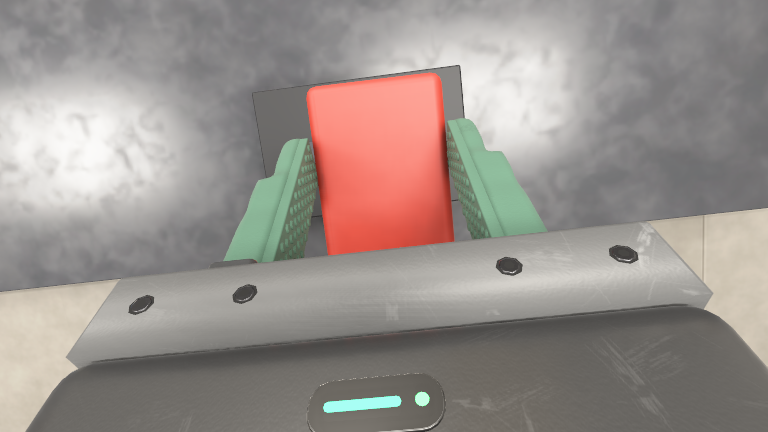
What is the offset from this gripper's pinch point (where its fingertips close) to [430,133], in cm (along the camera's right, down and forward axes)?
(2.1, -0.6, -0.6)

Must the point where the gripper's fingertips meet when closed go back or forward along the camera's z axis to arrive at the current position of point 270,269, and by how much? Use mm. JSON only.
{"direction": "back", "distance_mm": 83}

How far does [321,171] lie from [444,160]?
0.05 metres

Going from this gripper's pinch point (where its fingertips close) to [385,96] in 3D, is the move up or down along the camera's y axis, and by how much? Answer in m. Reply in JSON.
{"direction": "up", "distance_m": 0.020}

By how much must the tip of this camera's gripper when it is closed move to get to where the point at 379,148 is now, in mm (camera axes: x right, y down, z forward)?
(0, 0, -4)

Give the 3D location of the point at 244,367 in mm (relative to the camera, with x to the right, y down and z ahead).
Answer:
(-22, 24, 60)

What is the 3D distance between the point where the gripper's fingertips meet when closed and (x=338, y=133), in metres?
0.02

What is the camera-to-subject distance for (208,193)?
0.44m

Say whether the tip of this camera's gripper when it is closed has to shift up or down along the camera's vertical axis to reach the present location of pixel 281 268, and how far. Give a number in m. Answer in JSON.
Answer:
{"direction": "down", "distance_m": 0.038}

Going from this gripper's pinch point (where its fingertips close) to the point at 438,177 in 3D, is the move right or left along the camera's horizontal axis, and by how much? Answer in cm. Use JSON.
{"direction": "right", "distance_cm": 2.4}

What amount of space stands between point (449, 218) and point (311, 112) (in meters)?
0.07

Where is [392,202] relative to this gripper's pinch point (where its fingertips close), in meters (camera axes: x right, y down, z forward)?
(0.005, 0.022, -0.001)

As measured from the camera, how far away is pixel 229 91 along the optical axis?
1.384ft

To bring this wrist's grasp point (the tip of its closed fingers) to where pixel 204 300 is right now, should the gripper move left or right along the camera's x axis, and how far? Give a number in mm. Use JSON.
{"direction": "left", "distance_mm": 33}

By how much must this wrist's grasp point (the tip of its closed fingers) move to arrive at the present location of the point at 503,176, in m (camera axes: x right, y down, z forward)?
(0.038, 0.016, -0.044)

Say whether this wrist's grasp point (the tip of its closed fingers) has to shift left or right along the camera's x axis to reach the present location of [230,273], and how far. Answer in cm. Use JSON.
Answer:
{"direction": "left", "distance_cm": 3.0}

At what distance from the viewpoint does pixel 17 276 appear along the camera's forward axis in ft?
1.53

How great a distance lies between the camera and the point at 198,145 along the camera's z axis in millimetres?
433

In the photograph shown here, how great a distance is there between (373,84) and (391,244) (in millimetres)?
66

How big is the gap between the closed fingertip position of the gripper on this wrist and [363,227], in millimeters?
33
